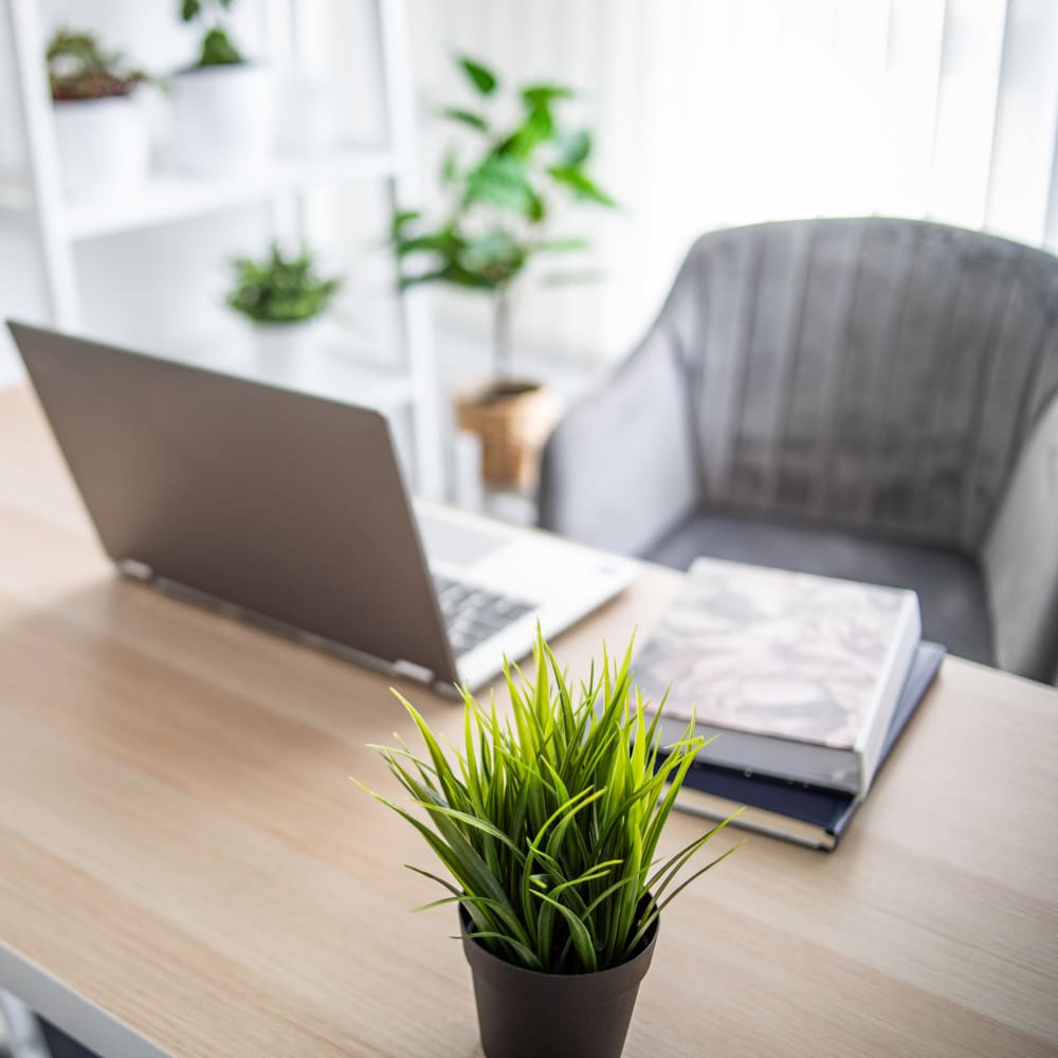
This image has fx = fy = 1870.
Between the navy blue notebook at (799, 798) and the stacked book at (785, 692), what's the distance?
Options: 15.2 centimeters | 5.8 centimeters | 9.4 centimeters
9.4 centimeters
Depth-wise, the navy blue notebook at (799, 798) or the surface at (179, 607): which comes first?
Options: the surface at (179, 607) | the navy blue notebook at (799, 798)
the navy blue notebook at (799, 798)
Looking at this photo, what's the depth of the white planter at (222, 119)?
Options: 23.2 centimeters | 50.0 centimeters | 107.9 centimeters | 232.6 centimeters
232.6 centimeters
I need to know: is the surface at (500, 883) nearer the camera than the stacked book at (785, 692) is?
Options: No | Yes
Yes
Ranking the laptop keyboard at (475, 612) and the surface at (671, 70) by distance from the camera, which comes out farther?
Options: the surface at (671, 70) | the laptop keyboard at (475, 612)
the surface at (671, 70)
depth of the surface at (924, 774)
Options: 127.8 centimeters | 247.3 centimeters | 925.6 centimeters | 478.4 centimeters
127.8 centimeters
